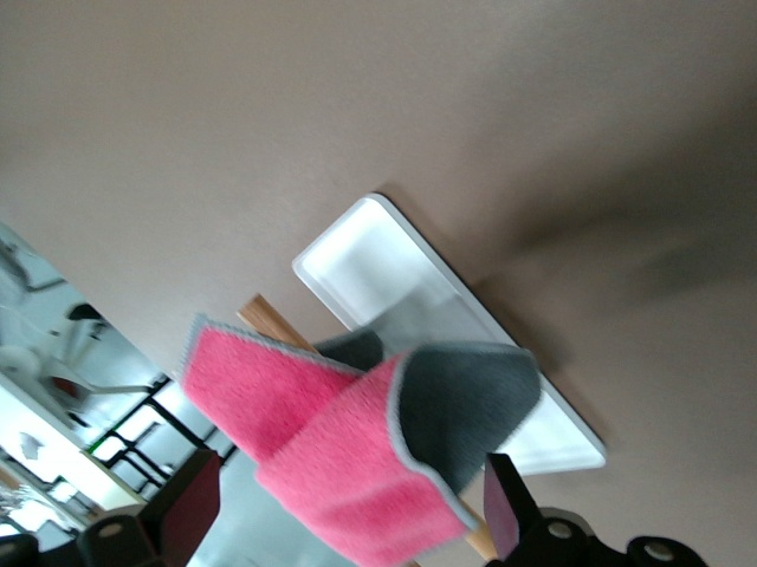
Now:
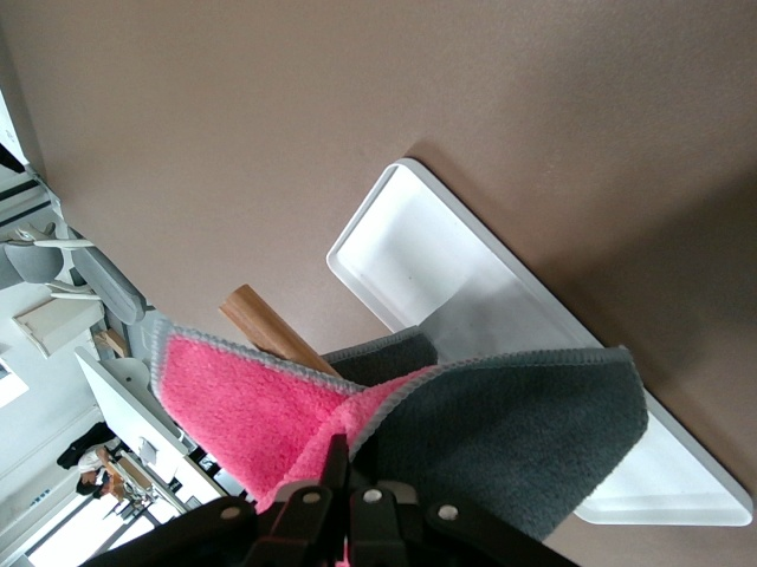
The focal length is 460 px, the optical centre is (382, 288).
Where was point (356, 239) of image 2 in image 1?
[322, 250]
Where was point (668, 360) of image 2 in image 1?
[558, 353]
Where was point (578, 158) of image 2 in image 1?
[507, 211]
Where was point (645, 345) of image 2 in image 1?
[543, 342]
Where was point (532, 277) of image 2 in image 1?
[468, 291]
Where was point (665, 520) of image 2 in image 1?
[549, 469]
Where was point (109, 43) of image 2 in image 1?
[82, 48]
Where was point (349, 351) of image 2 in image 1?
[323, 345]
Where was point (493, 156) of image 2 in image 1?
[445, 201]
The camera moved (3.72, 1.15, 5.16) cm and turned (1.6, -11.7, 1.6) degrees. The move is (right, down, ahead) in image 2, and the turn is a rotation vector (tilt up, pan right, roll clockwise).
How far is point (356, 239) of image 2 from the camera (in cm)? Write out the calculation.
In image 1: (322, 250)
Lens distortion: small
Without the rotation = (322, 250) rotated by (-1.6, 11.7, -1.6) degrees = (416, 263)
Parallax in x = 416 - 356 = 60 px
Pixels from centre = 416 - 382 = 34 px
Depth = (focal length * move right - pixels from centre * move ahead) / parallax = (460 * 3.72 - 34 * 5.16) / 60 = (1711.2 - 175.44) / 60 = 1535.76 / 60 = 25.6 cm
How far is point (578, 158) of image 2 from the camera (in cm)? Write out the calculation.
In image 1: (507, 211)
Lens distortion: small
Without the rotation = (507, 211) rotated by (-1.6, 11.7, -1.6) degrees = (612, 213)
Parallax in y = 213 - 158 = 55 px
Pixels from centre = 213 - 288 = -75 px
Depth = (focal length * move down - pixels from centre * move ahead) / parallax = (460 * 1.15 - (-75) * 5.16) / 55 = (529 - (-387)) / 55 = 916 / 55 = 16.7 cm
